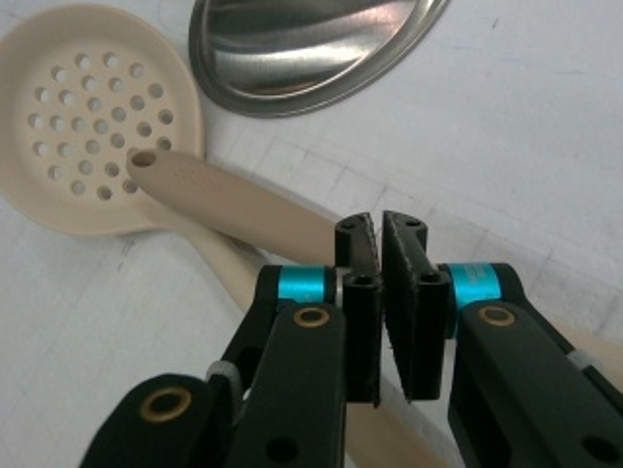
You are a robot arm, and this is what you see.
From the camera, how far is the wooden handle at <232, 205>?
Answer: The depth is 0.160 meters.
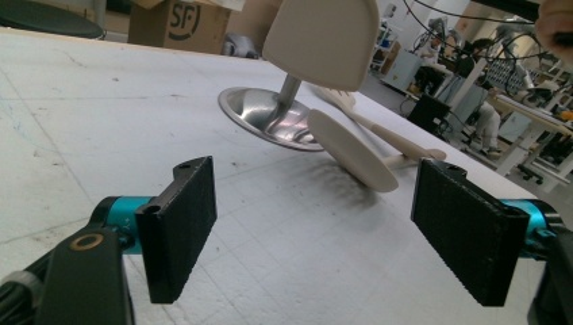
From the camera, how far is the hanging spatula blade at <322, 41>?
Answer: The depth is 0.282 meters.
